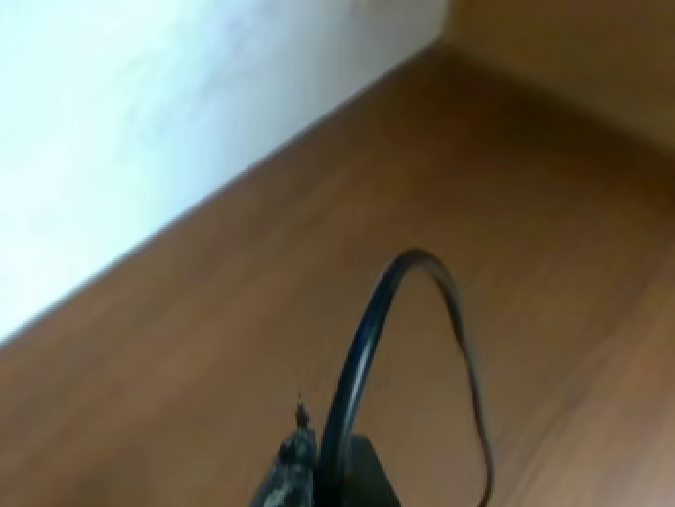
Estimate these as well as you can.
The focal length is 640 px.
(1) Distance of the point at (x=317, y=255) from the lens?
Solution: Somewhere near 65.3 cm.
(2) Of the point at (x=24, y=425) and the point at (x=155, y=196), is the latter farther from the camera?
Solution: yes
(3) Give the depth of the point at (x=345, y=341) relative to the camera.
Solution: It's about 58.5 cm away.
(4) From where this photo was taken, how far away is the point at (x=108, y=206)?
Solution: Estimated at 57.7 cm.
